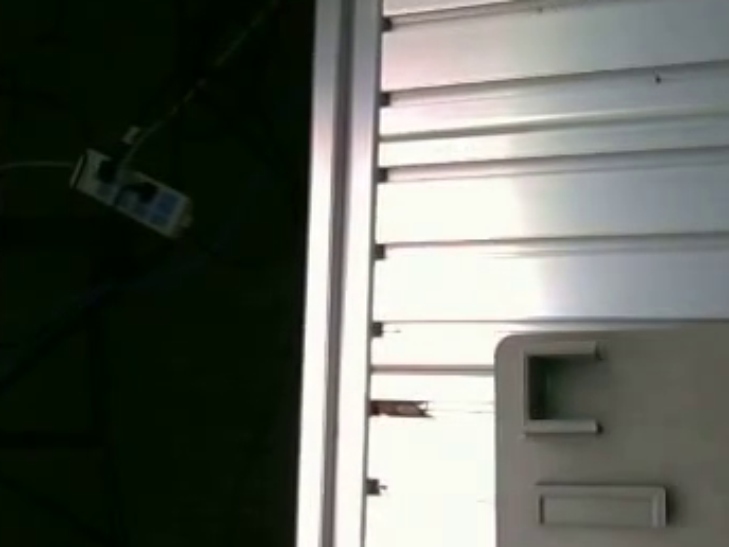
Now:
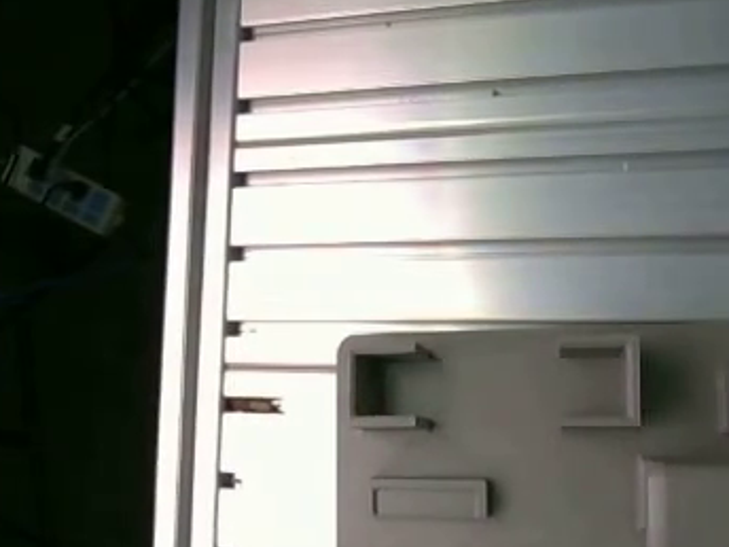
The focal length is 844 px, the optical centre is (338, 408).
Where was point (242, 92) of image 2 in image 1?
[385, 84]
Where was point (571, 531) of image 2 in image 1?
out of view
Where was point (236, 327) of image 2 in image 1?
[379, 328]
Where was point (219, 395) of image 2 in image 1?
[365, 398]
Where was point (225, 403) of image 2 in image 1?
[371, 407]
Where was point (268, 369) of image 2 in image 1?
[414, 371]
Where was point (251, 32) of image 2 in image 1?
[391, 22]
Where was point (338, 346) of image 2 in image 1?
[495, 347]
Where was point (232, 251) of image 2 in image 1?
[376, 249]
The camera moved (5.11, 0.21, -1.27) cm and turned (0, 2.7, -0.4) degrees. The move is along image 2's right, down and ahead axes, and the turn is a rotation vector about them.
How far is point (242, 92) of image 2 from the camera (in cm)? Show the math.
In image 1: (385, 84)
Lens distortion: small
With the camera's turn undone = (385, 84) rotated by (0, -2.7, 0.4) degrees = (347, 85)
Disparity in x = 347 - 242 = 105 px
Pixels from centre = 347 - 338 = 9 px
Depth = (focal length * move right - pixels from centre * move ahead) / disparity = (844 * 5.11 - 9 * (-1.27)) / 105 = (4312.84 - (-11.43)) / 105 = 4324.27 / 105 = 41.2 cm
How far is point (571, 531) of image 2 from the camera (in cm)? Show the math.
In image 1: out of view, so can't triangulate
Estimated depth ≈ 34.7 cm
